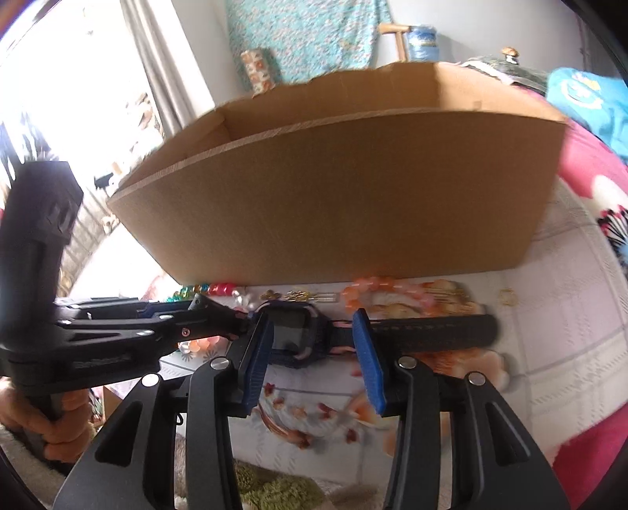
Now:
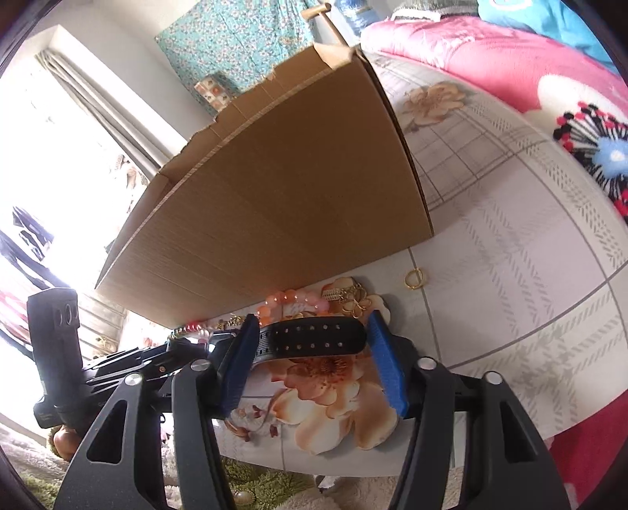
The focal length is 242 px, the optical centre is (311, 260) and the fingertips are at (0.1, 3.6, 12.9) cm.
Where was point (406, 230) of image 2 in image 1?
[501, 255]
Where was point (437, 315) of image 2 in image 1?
[525, 330]
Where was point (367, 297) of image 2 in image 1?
[467, 304]
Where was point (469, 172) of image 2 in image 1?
[545, 227]
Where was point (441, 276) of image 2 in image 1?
[526, 300]
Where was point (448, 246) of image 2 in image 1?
[529, 278]
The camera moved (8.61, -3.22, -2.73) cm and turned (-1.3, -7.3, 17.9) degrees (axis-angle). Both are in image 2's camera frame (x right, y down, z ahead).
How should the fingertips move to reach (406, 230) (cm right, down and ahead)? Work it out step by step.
Same point in image 1: (501, 255)
Lens distortion: too large to triangulate
Estimated depth: about 12.9 cm
Right of the camera: about 5.4 cm
Down from the camera: about -1.7 cm
Offset = (right, down, depth) - fingertips = (5.4, -1.7, 12.9) - (0.1, 3.6, 12.9) = (5.3, -5.3, 0.0) cm
Between the fingers? no
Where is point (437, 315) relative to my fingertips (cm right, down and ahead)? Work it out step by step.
Same point in image 1: (525, 330)
Lens distortion: too large to triangulate
Estimated depth: about 11.2 cm
Right of the camera: about 6.6 cm
Down from the camera: about 2.9 cm
Offset = (right, down, depth) - fingertips = (6.6, 2.9, 11.2) - (0.1, 3.6, 12.9) = (6.5, -0.7, -1.7) cm
Between the fingers? no
